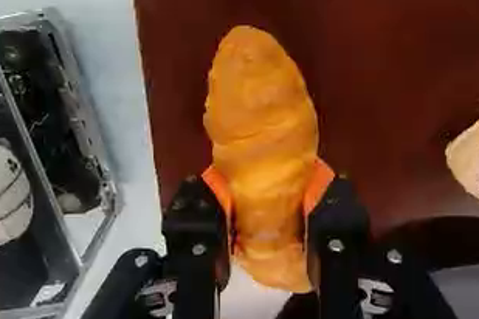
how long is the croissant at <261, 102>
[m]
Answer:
0.114
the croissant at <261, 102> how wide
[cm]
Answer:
4.3
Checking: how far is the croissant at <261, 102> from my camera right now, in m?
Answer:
0.147
